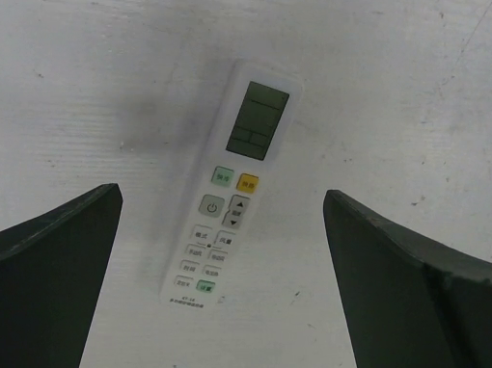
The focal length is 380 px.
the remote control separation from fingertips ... 5.4 cm
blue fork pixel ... No blue fork in this image
